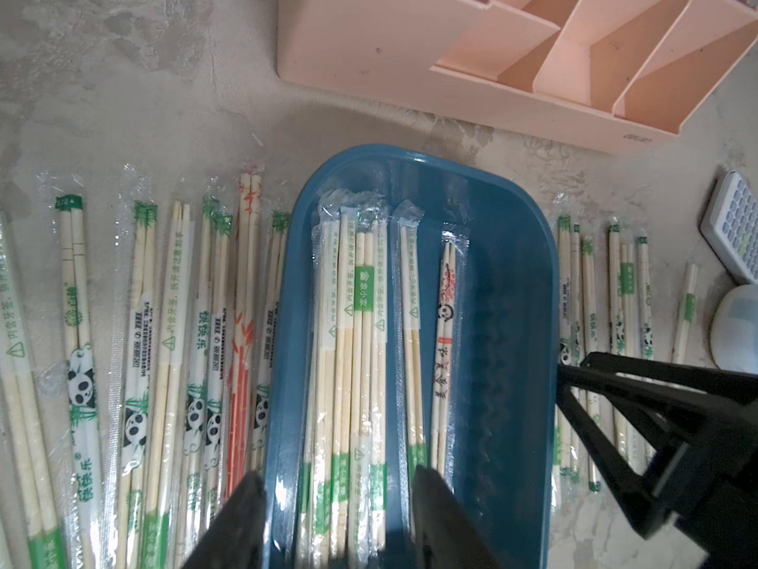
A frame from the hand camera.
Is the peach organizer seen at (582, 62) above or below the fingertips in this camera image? The peach organizer seen at (582, 62) appears above the fingertips in the camera image.
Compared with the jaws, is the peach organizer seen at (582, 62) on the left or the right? Pretty sure it's right.
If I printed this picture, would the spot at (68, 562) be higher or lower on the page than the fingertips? The spot at (68, 562) is lower in the picture.
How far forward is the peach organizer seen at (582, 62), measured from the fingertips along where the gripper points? The peach organizer seen at (582, 62) is 24.8 cm ahead.
